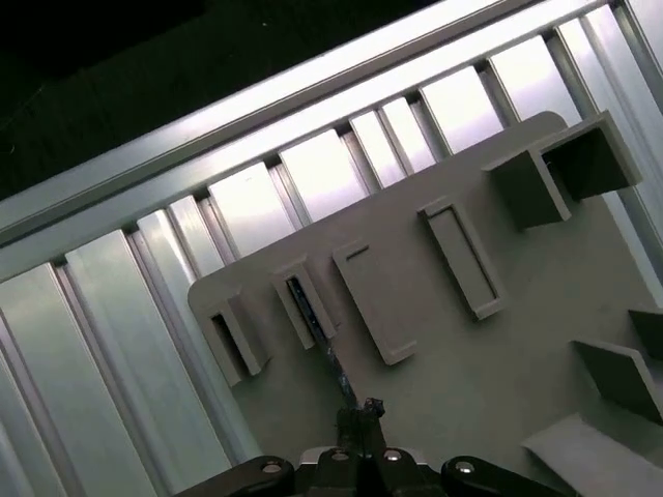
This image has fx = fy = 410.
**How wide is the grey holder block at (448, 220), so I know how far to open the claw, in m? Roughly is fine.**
Approximately 0.02 meters

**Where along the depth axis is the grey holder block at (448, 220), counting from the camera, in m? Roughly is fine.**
Approximately 0.19 meters

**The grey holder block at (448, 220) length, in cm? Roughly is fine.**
Approximately 6 centimeters

